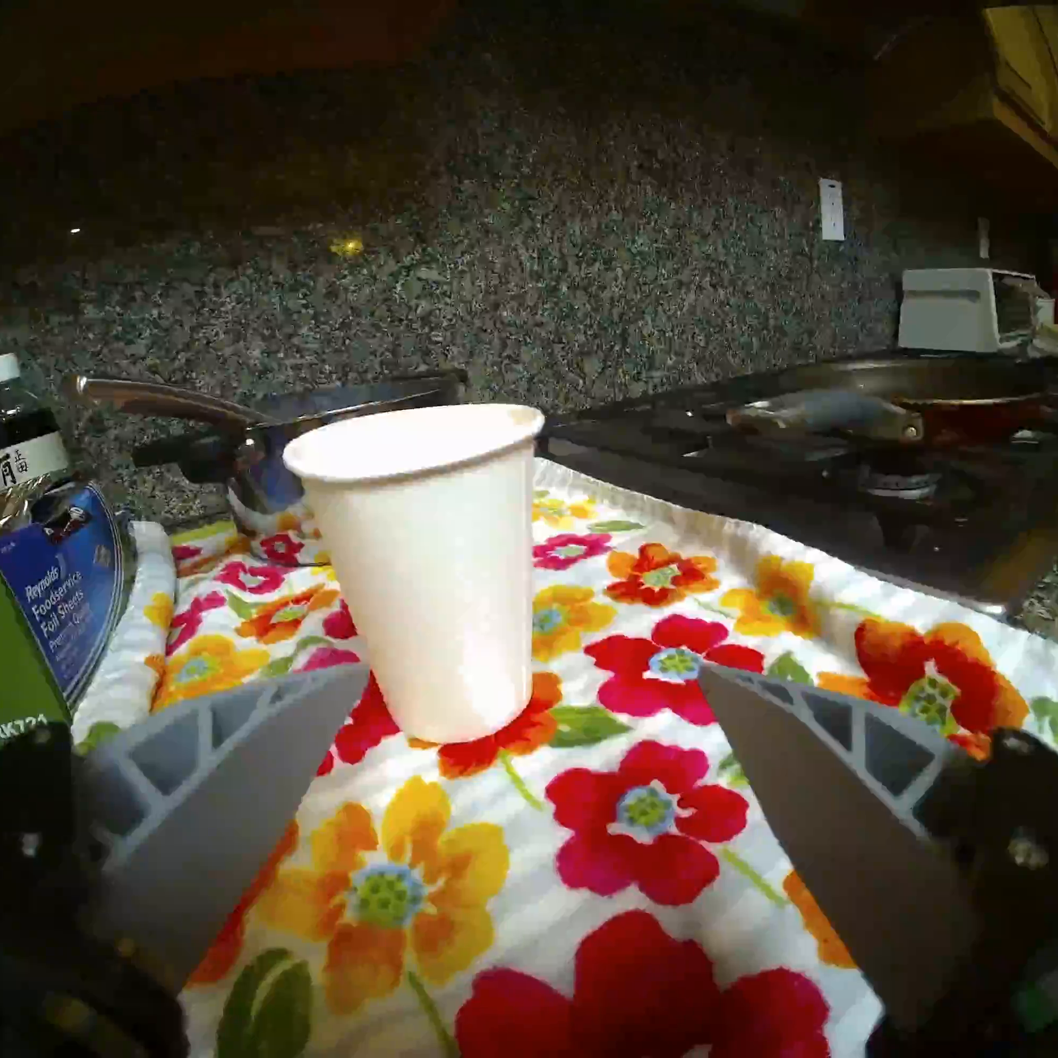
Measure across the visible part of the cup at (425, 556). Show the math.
Physical size ≈ 12.6 cm
Endpoints: (410, 409), (446, 743)
Size in the image = √((446 − 410)² + (743 − 409)²) = 336 px
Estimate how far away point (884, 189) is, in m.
0.920
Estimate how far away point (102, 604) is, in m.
0.264
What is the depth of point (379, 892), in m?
0.129
